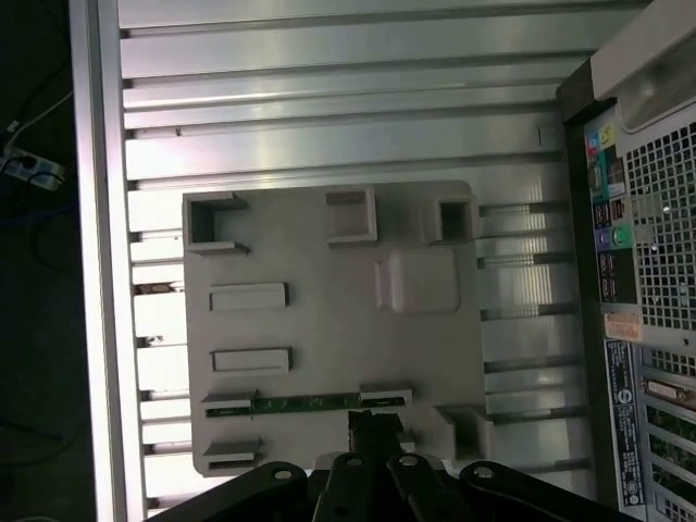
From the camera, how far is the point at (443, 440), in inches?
11.6 in
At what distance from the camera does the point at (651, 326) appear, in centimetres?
26.3 cm
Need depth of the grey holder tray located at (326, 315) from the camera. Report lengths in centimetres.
31.8 cm
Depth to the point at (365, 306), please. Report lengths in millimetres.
319 mm
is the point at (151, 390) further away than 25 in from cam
No
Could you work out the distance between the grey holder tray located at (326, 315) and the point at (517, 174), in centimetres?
18.3 cm
